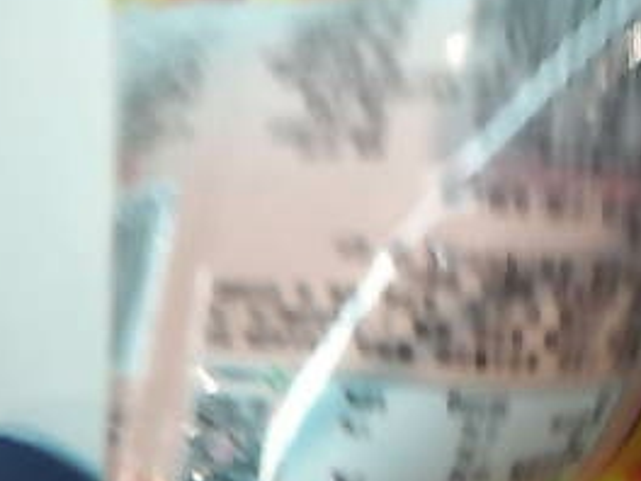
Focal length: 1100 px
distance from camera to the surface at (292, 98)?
13.7 cm or so.
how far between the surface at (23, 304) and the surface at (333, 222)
Estimated: 26.4 cm.
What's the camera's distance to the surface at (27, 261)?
37.0 cm from the camera.
